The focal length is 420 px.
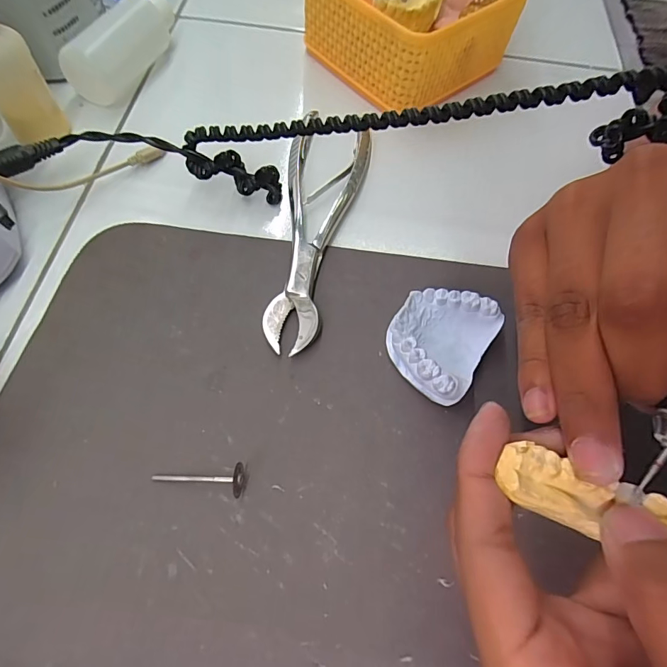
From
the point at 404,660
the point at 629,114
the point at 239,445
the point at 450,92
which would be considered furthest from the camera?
the point at 450,92

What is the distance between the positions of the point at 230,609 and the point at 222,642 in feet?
0.04

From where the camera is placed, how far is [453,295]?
9.29 inches

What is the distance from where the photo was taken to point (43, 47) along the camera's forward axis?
11.58 inches

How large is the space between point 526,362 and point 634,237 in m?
0.05

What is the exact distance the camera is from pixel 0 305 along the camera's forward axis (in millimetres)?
236

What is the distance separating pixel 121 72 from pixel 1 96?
8.5cm

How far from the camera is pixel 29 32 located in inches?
11.21

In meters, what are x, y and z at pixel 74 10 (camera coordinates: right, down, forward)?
(-0.192, -0.238, 0.297)

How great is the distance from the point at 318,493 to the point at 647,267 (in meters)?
0.16

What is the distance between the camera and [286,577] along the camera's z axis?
188 millimetres

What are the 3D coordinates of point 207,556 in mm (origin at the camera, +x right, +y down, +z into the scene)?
(-57, 100, 189)

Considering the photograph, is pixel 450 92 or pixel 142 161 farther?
pixel 450 92

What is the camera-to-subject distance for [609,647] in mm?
132

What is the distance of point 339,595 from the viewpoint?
18.6cm

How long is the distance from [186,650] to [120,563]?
0.04 m

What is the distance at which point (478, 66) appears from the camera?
33.8 centimetres

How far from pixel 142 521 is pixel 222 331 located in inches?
4.01

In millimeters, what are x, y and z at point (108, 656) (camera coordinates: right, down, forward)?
(-91, 130, 169)

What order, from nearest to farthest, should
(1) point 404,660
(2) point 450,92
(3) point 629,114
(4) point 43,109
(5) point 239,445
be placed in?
1. (1) point 404,660
2. (5) point 239,445
3. (3) point 629,114
4. (4) point 43,109
5. (2) point 450,92

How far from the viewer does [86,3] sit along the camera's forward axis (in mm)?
305

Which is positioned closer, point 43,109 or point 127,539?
point 127,539

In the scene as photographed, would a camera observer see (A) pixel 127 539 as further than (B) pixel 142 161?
No
